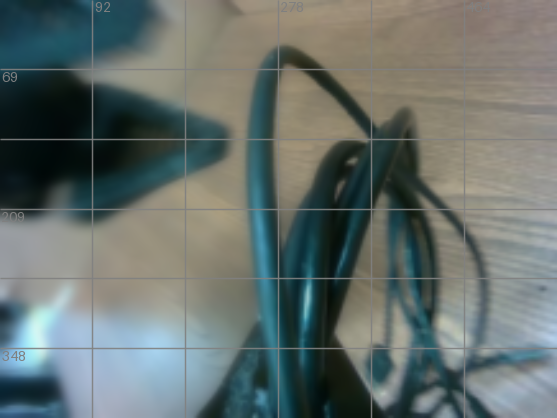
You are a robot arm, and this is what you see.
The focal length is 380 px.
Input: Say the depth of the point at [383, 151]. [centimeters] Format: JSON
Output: {"result_cm": 9.6}
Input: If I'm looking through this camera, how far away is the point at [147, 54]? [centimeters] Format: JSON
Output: {"result_cm": 80.1}
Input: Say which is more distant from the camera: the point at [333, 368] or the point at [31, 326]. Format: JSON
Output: {"result": "point at [31, 326]"}
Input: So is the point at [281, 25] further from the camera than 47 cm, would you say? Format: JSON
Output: {"result": true}
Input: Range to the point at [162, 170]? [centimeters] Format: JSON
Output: {"result_cm": 16.1}
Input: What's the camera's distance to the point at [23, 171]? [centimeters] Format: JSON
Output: {"result_cm": 15.2}
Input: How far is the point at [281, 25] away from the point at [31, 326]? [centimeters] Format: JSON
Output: {"result_cm": 297.0}
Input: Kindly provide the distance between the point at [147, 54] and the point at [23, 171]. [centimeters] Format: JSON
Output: {"result_cm": 73.9}
